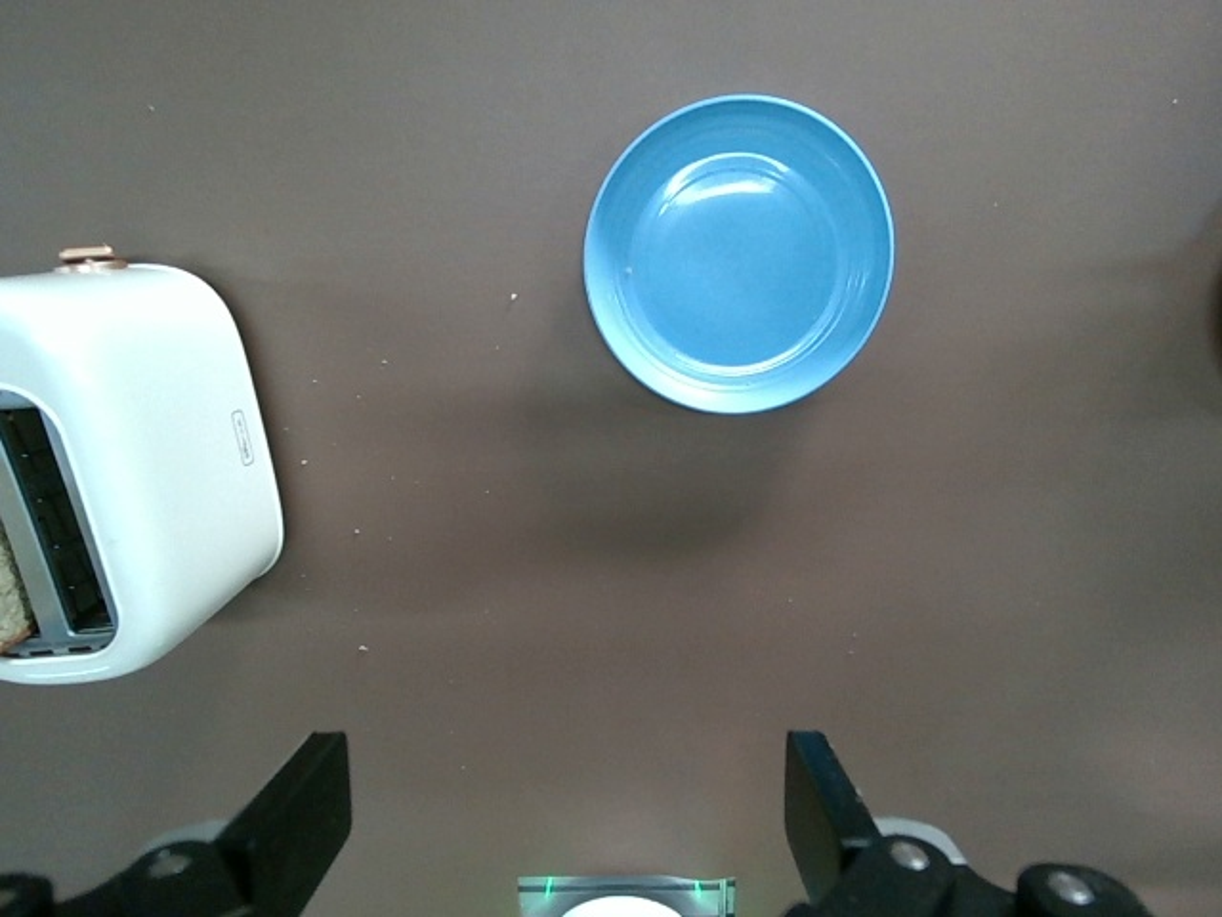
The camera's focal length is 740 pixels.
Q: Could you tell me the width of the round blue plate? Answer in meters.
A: The estimated width of the round blue plate is 0.196 metres.
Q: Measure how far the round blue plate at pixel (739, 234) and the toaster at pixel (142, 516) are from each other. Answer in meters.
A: Measured in 3D, the distance from the round blue plate at pixel (739, 234) to the toaster at pixel (142, 516) is 0.392 metres.
